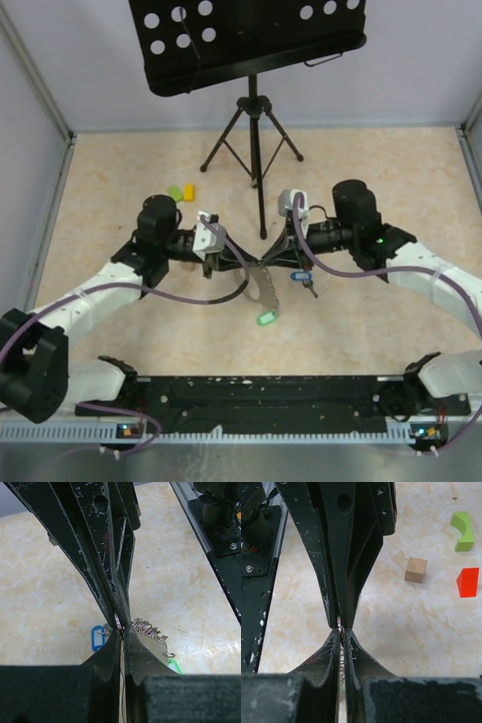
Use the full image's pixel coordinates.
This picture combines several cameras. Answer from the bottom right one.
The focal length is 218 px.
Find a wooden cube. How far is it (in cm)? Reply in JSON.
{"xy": [415, 569], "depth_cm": 36.0}
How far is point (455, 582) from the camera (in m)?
0.374
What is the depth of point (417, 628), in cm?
34.6
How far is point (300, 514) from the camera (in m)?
0.123
